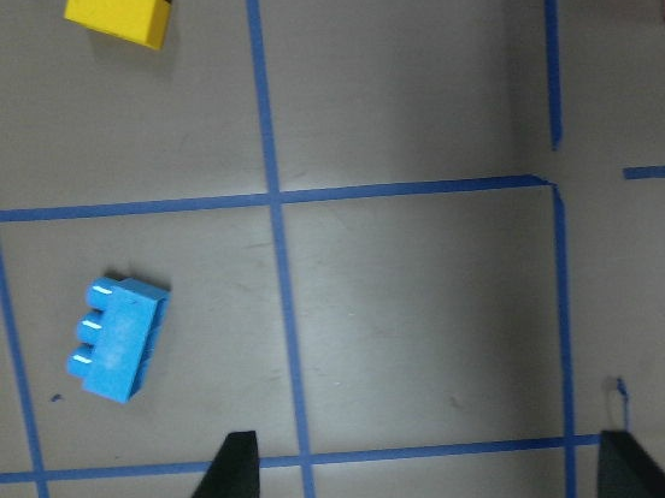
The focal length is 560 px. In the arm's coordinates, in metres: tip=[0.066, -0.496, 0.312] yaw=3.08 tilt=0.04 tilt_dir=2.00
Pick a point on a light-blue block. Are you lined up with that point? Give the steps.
Light-blue block: at (118, 331)
Where the gripper would land: (395, 254)
Offset right in the image ≈ -0.226 m
Offset up in the image ≈ -0.057 m
Image right, in the arm's axes = (cos(yaw), sin(yaw)) = (cos(3.08), sin(3.08)) = (-0.998, 0.062)
Image up, in the arm's axes = (-sin(yaw), cos(yaw)) = (-0.062, -0.998)
Move = offset right × image right + offset up × image up = -0.226 × (-0.998, 0.062) + (-0.057) × (-0.062, -0.998) = (0.229, 0.043) m
New position = tip + move = (0.066, -0.496) + (0.229, 0.043) = (0.295, -0.453) m
Distance to move = √(0.229² + 0.043²) = 0.233 m
Lined up (within 0.02 m)? 0.233 ≥ 0.02, so no
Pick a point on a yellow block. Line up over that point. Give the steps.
Yellow block: at (122, 6)
Where the gripper would land: (395, 254)
Offset right in the image ≈ -0.206 m
Offset up in the image ≈ 0.196 m
Image right, in the arm's axes = (cos(yaw), sin(yaw)) = (cos(3.08), sin(3.08)) = (-0.998, 0.062)
Image up, in the arm's axes = (-sin(yaw), cos(yaw)) = (-0.062, -0.998)
Move = offset right × image right + offset up × image up = -0.206 × (-0.998, 0.062) + 0.196 × (-0.062, -0.998) = (0.193, -0.208) m
New position = tip + move = (0.066, -0.496) + (0.193, -0.208) = (0.259, -0.704) m
Distance to move = √(0.193² + (-0.208)²) = 0.284 m
Lined up already (within 0.02 m)? 0.284 ≥ 0.02, so no
